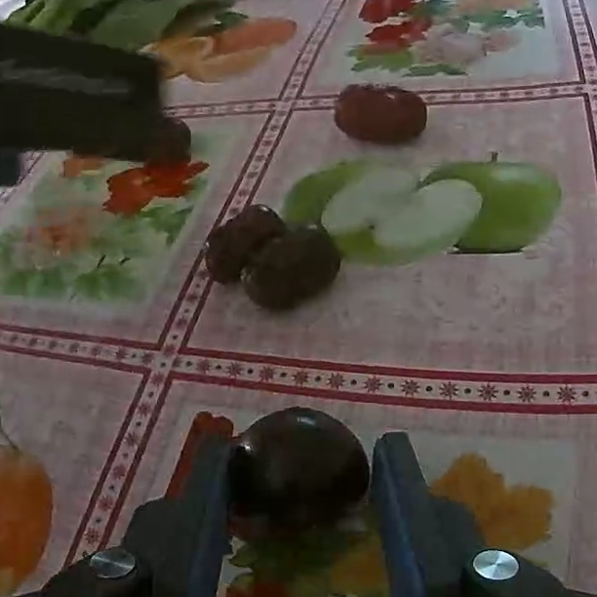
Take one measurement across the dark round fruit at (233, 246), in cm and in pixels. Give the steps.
True size ≈ 2.6 cm
Edges: (209, 273), (270, 208)
Size in pixels = √((270 - 209)² + (273 - 208)²) = 89 px
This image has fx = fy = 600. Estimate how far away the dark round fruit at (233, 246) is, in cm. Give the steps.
Depth = focal length · true size / size in pixels = 600 · 2.6 / 89 = 17.5 cm
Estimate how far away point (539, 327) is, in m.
0.138
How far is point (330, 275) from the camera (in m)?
0.160
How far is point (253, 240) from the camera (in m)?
0.166
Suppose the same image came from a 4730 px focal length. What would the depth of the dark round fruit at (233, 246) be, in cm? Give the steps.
Depth = focal length · true size / size in pixels = 4730 · 2.6 / 89 = 138.2 cm
